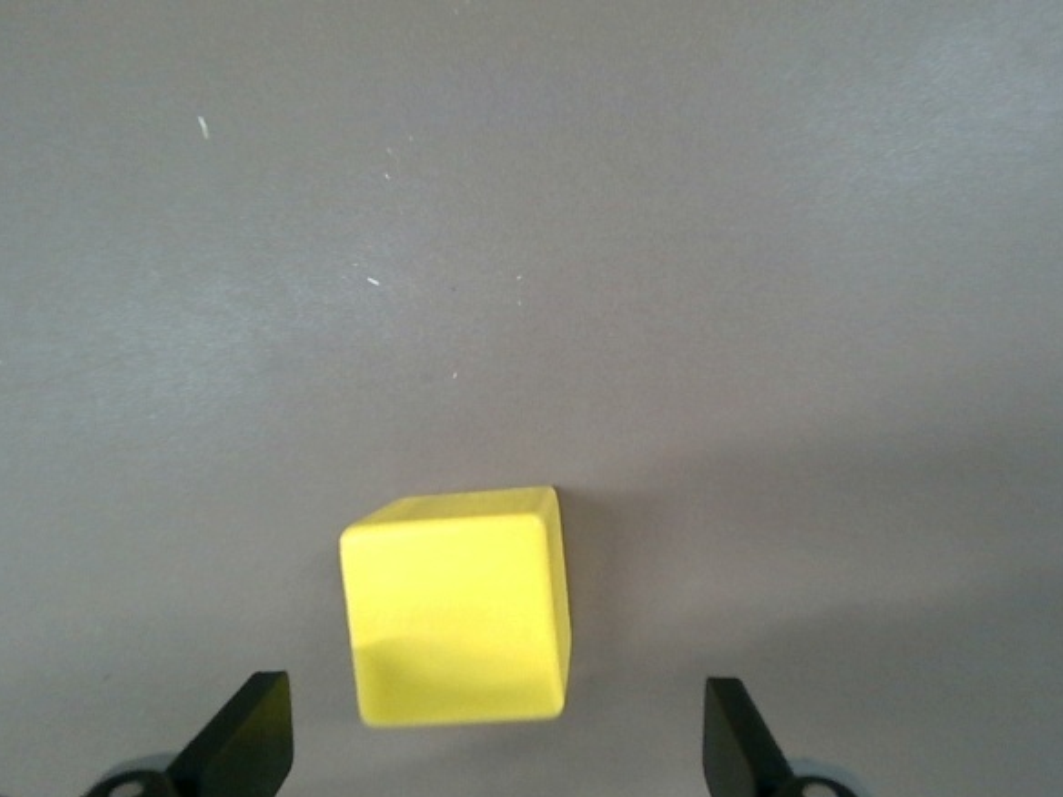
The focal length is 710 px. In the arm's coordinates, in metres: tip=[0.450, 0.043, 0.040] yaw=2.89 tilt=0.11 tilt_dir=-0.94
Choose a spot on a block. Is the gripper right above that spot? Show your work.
Block: pixel (455, 606)
Spot straight below the gripper: (505, 691)
Gap right in the image ≈ -0.012 m
Gap up in the image ≈ 0.021 m
Image right, in the arm's axes = (cos(yaw), sin(yaw)) = (cos(2.89), sin(2.89)) = (-0.969, 0.249)
Image up, in the arm's axes = (-sin(yaw), cos(yaw)) = (-0.249, -0.969)
Move = gap right * image right + gap up * image up = -0.012 * (-0.969, 0.249) + 0.021 * (-0.249, -0.969) = (0.006, -0.023) m
Target = tip + move = (0.450, 0.043) + (0.006, -0.023) = (0.456, 0.020) m
Distance to move = sqrt(0.006^2 + (-0.023)^2) = 0.024 m
Lined up (within 0.02 m)? 0.024 >= 0.02, so no
